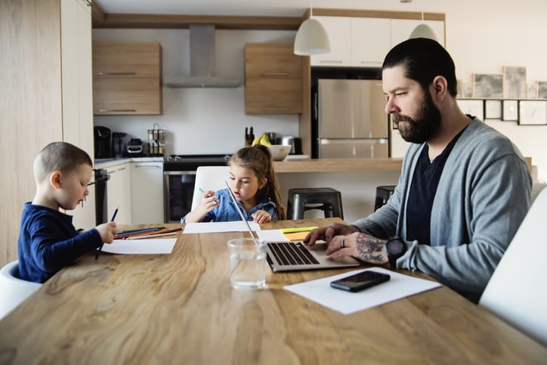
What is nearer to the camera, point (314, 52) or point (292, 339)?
point (292, 339)

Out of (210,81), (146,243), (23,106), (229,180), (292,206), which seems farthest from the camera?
(210,81)

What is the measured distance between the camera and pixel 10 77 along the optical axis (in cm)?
274

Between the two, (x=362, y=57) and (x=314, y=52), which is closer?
(x=314, y=52)

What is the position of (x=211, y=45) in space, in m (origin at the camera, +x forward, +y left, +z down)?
(5.40, 0.73, -1.60)

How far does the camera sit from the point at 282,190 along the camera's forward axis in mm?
3721

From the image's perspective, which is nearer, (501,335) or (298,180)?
(501,335)

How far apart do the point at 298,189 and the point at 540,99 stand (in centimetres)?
470

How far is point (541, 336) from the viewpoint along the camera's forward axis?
0.73 metres

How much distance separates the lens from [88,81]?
11.3 feet

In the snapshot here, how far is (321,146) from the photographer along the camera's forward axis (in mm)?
5250

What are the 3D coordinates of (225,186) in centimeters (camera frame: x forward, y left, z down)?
(230, 24, 2)

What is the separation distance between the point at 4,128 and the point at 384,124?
388 cm

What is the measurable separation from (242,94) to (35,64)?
3200 millimetres

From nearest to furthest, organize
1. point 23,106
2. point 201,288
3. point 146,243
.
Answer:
point 201,288
point 146,243
point 23,106

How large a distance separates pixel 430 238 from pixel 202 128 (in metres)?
4.63

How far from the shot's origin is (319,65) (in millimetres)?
5219

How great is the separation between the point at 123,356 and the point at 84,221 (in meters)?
2.79

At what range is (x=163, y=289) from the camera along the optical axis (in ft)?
2.97

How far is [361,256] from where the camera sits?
3.60 feet

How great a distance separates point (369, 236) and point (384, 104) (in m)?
4.45

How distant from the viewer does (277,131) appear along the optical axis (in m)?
5.82

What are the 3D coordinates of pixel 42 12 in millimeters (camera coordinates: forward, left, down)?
(2734, 1369, -1008)
